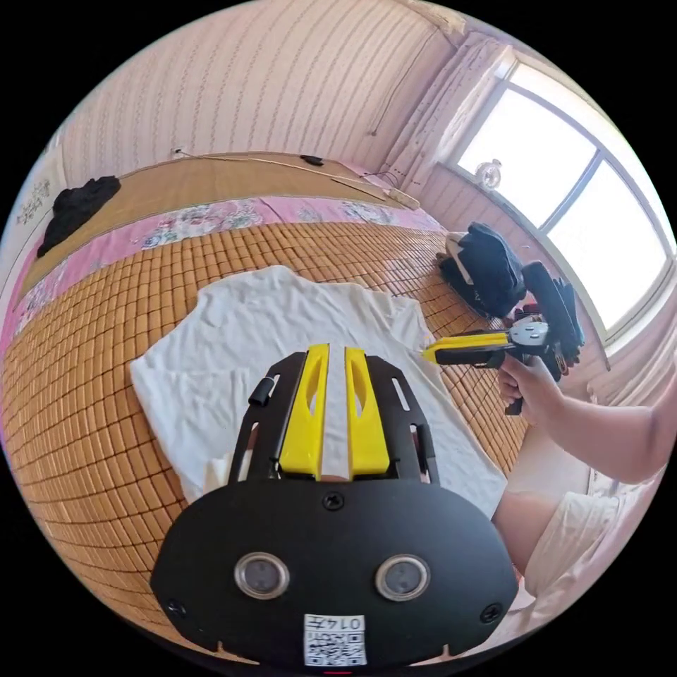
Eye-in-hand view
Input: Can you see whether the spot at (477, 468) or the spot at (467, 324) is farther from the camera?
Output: spot at (467, 324)
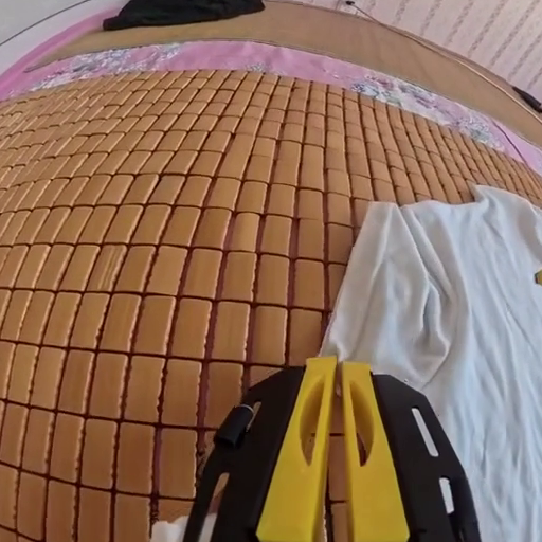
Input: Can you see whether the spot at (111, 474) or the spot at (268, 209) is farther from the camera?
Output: spot at (268, 209)
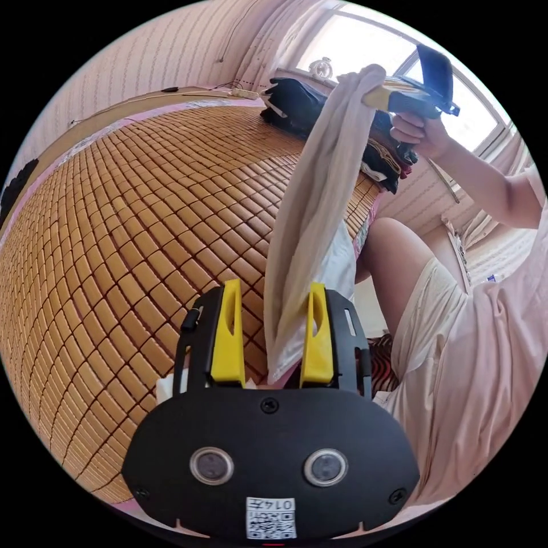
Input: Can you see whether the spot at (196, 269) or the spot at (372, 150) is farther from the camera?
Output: spot at (372, 150)
